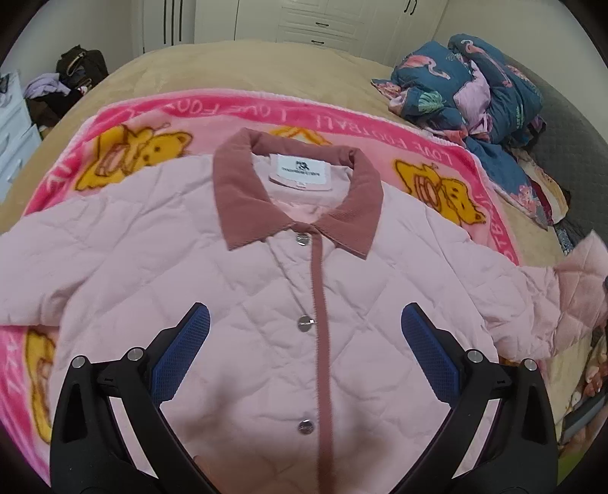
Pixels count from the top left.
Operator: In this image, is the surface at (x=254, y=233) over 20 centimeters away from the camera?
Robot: Yes
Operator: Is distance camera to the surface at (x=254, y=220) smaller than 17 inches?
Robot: Yes
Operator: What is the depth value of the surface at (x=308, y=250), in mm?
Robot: 257 millimeters
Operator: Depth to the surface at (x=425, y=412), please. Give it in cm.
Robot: 17.2 centimeters
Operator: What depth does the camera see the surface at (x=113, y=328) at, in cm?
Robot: 15.9 centimeters
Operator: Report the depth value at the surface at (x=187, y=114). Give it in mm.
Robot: 388 millimeters
